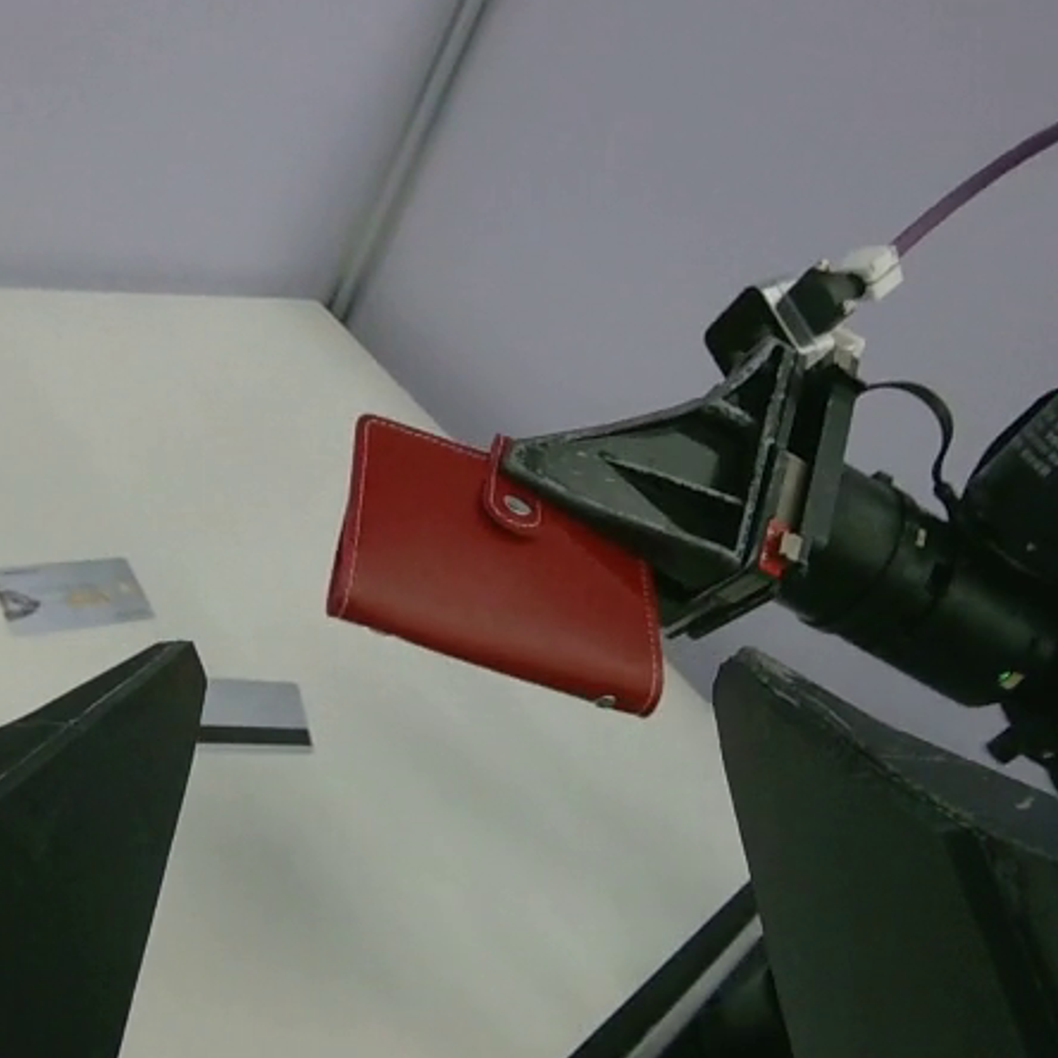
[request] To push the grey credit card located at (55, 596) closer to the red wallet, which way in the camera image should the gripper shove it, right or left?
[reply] right
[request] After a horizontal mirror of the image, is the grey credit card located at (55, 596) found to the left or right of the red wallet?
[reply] right
